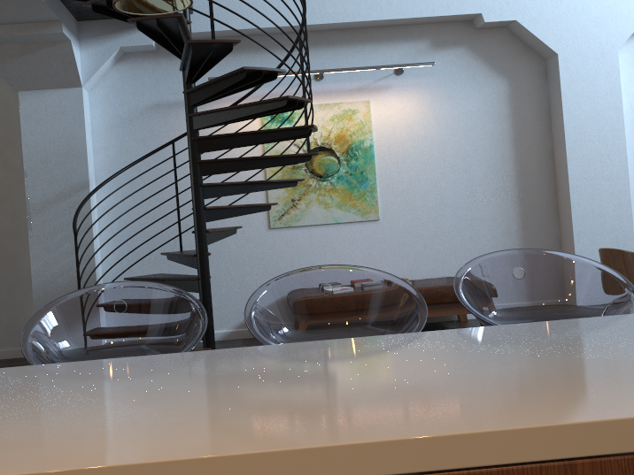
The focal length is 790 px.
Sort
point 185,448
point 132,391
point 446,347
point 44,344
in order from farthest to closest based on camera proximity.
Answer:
point 44,344 > point 446,347 > point 132,391 > point 185,448

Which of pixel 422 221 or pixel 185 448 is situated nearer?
pixel 185 448

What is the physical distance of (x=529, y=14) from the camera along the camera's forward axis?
25.2ft

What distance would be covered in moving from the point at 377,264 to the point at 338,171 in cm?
100

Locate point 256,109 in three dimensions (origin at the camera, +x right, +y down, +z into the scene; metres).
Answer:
(-0.45, -0.96, 5.83)

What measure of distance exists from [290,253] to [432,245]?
4.67 ft

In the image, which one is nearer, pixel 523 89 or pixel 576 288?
pixel 576 288

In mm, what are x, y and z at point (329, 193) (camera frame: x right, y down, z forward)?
(126, -441, 7811)

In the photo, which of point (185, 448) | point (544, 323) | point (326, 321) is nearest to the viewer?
point (185, 448)

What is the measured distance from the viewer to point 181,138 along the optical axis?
7150mm

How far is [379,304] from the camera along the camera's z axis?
2.45 meters

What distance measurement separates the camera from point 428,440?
1135mm

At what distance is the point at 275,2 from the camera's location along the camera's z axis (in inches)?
292

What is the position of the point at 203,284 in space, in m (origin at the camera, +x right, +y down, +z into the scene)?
(-0.90, 0.37, 6.22)

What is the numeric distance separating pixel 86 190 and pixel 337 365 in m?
6.08

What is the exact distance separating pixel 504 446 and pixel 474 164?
702cm

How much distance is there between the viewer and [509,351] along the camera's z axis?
1.71 meters

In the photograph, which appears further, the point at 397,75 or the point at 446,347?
the point at 397,75

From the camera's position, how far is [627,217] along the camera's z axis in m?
7.81

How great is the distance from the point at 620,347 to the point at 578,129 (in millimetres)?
6494

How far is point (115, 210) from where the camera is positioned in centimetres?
762

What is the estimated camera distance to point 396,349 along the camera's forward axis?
1820mm

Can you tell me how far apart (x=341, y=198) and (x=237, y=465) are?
22.2 feet
